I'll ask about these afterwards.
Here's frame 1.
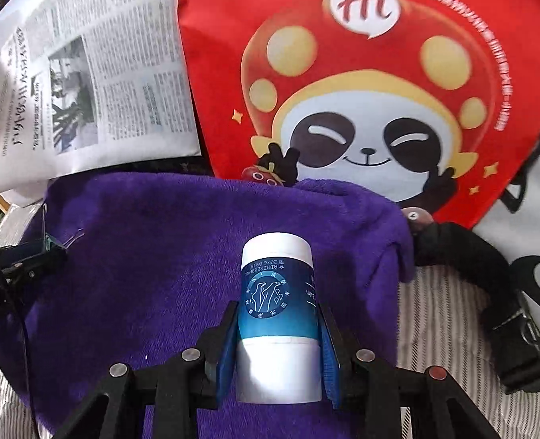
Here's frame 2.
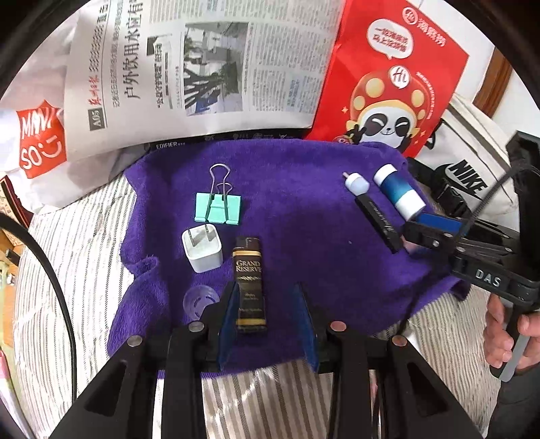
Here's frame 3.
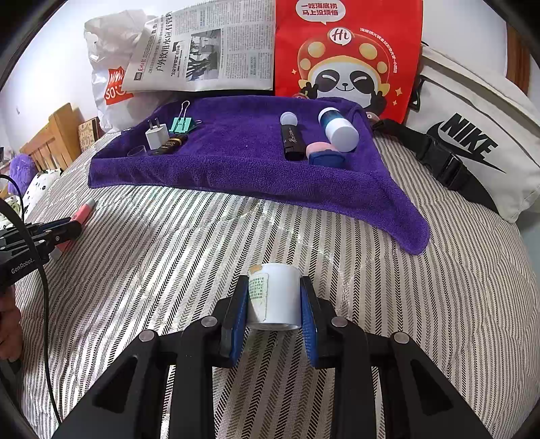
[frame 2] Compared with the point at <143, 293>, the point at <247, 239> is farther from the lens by 5.9 centimetres.
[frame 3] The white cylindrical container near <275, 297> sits 9.6 centimetres from the camera.
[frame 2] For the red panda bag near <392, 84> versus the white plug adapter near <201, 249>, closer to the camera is the white plug adapter.
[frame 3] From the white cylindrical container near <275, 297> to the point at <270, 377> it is 4.6 centimetres.
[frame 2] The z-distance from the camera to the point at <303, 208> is 21.3 centimetres.
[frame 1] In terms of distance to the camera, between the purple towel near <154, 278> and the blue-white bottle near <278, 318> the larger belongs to the purple towel.
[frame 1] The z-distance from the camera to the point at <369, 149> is 13.3 centimetres.
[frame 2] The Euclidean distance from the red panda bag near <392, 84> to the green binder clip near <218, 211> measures 26.8 centimetres.
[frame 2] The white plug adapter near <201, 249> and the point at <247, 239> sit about 4.3 centimetres from each other.
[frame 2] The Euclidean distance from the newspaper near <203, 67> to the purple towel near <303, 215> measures 18.4 centimetres.
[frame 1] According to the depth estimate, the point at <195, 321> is 14.1 centimetres from the camera.
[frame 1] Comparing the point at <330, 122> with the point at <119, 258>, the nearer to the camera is the point at <330, 122>.
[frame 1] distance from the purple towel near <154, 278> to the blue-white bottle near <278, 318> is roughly 11.5 centimetres
